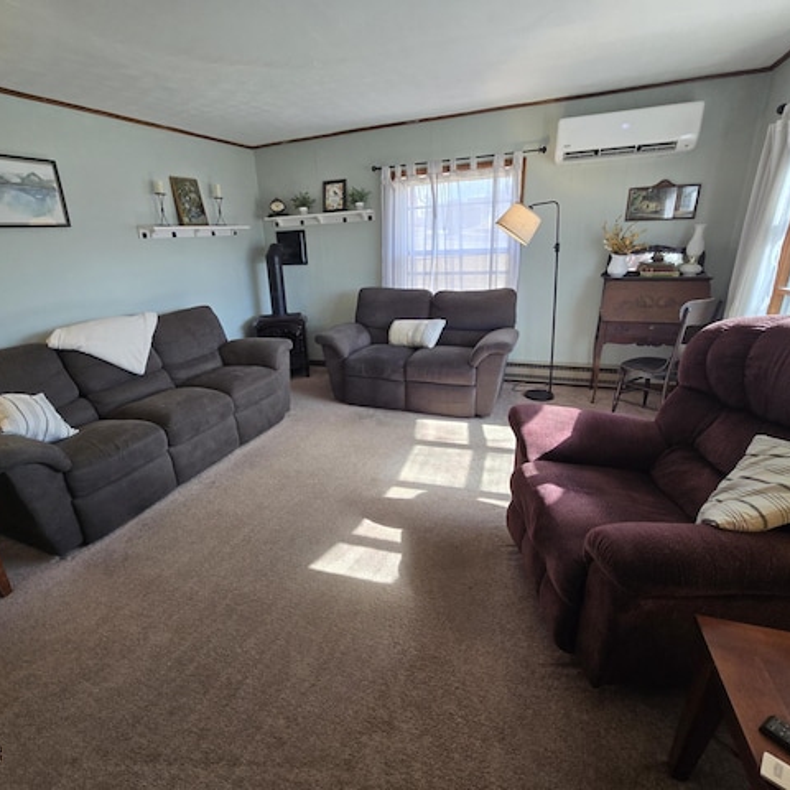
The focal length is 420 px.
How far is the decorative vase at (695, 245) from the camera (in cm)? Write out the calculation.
Edges: (705, 224), (689, 262)
Physical size ≈ 32.0 cm
Size in pixels = √((705 - 689)² + (262 - 224)²) = 41 px
Distance = focal length × physical size / size in pixels = 420 × 32.0 / 41 = 327.8 cm
